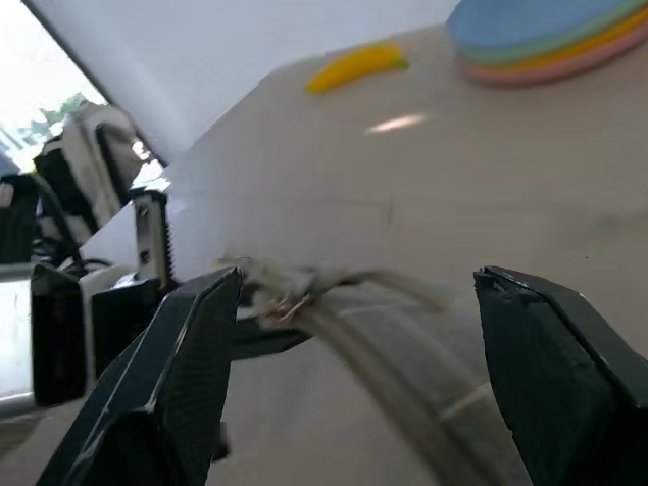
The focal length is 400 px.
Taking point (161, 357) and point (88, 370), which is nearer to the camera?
point (161, 357)

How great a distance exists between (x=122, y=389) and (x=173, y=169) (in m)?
0.728

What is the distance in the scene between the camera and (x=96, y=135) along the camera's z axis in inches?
38.41

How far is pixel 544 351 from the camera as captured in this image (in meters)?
0.070

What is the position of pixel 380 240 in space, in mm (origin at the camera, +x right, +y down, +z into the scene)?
(44, -2, 320)

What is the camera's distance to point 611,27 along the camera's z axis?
12.61 inches

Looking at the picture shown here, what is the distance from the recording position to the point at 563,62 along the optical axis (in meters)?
0.337

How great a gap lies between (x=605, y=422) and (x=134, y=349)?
0.241ft

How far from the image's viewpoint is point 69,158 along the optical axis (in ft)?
3.178

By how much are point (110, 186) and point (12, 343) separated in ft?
3.269

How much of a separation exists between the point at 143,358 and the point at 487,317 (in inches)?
2.95

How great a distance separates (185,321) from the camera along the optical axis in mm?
70

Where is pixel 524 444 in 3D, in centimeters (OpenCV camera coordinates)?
(3.8, 3.8, 7.6)

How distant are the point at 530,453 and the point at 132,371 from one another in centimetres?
7.1

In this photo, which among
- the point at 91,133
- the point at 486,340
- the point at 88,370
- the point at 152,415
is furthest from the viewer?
the point at 91,133

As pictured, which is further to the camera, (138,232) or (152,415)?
(138,232)

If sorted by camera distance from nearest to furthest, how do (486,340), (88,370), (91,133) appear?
(486,340), (88,370), (91,133)

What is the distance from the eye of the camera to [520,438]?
0.077 metres

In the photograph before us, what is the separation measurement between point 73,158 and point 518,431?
1130 millimetres

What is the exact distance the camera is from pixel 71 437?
5.6cm

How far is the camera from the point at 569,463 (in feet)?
0.212

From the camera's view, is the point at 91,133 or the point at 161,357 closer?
the point at 161,357

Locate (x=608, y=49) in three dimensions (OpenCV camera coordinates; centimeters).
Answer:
(23.4, -15.9, 32.9)
